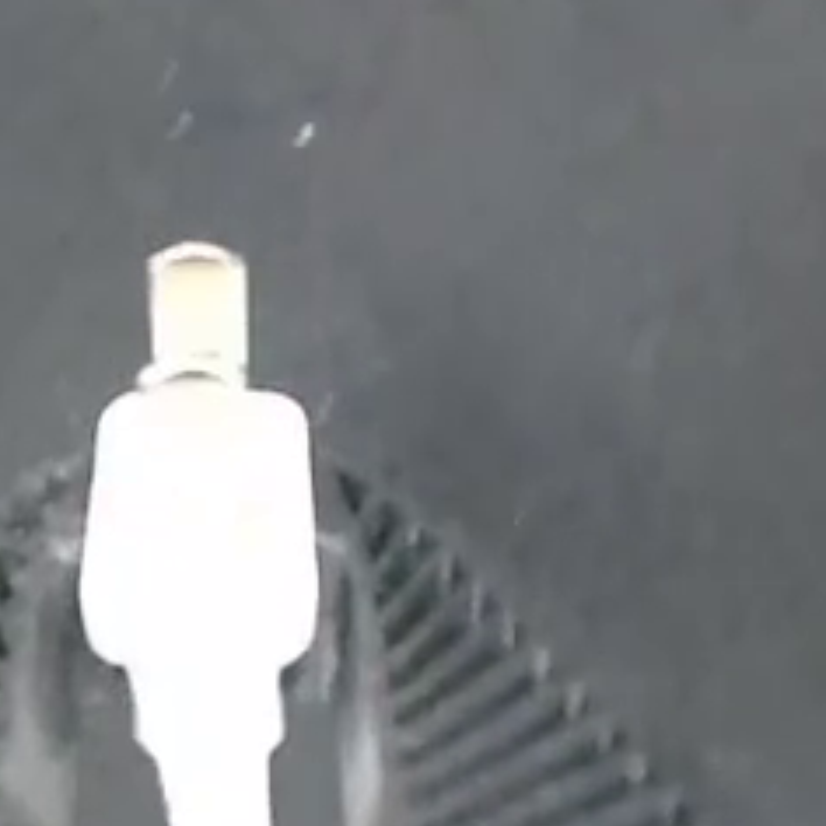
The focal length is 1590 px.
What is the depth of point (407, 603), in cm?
10.8
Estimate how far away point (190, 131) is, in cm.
15.6
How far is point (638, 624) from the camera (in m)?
0.178
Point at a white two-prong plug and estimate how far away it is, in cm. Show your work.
Location: (201, 544)
Edge pixels: (78, 586), (316, 586)
Size in the image = 316 - 78 = 238 px
True size: about 1.7 cm
Depth = focal length * true size / size in the image = 1590 * 1.7 / 238 = 11.4 cm
